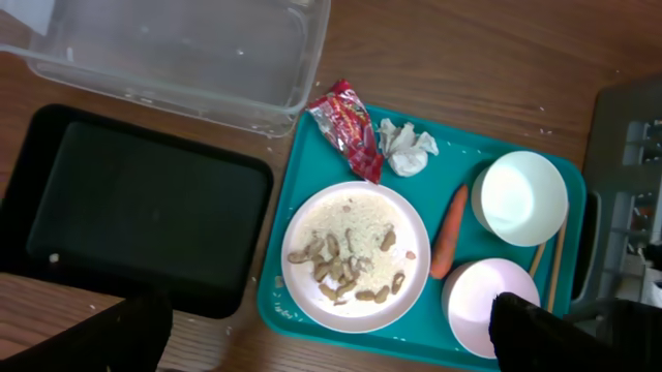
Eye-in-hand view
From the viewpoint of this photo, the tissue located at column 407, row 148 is 42.3 cm away.
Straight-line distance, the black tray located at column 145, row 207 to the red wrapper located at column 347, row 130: 26.3 cm.
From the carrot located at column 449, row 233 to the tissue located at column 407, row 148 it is 12.1 cm.
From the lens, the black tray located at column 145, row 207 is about 40.6 cm away.
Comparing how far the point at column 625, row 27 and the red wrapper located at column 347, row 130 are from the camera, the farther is the point at column 625, row 27.
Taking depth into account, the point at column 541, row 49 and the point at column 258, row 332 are 56.0 cm apart.
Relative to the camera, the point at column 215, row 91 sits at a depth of 42.3 cm.
